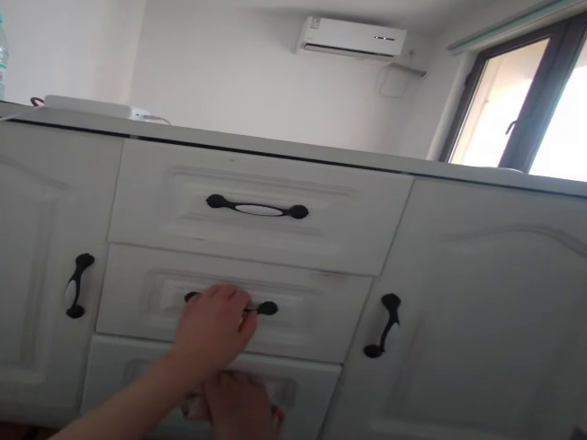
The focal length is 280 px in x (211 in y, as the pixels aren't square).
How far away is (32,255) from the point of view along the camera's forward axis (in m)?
0.368

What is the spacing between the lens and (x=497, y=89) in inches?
93.22

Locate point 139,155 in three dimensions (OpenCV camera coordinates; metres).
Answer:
(-0.209, -0.114, 0.332)

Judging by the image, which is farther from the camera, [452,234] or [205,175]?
[452,234]

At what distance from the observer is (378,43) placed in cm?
219.2

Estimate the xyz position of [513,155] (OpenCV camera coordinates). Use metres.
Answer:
(1.357, -0.582, 2.075)

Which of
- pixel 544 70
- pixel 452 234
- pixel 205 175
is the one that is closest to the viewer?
pixel 205 175

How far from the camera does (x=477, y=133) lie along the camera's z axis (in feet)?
8.416

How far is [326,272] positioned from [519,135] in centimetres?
224.5

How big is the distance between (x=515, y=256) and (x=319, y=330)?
1.059 feet

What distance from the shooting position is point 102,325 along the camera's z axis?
43.8cm

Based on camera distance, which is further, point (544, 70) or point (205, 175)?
point (544, 70)

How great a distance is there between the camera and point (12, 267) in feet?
1.214

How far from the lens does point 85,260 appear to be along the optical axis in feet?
1.256

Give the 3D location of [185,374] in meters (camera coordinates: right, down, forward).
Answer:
(-0.123, 0.218, 0.334)

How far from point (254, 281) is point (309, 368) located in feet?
0.702

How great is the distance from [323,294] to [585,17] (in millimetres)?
2410

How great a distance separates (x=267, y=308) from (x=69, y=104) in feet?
1.663

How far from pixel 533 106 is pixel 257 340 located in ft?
7.809

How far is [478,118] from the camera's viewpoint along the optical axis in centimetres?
257.8

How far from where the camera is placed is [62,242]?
0.368 m

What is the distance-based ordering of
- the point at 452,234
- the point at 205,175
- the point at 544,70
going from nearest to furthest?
the point at 205,175 < the point at 452,234 < the point at 544,70
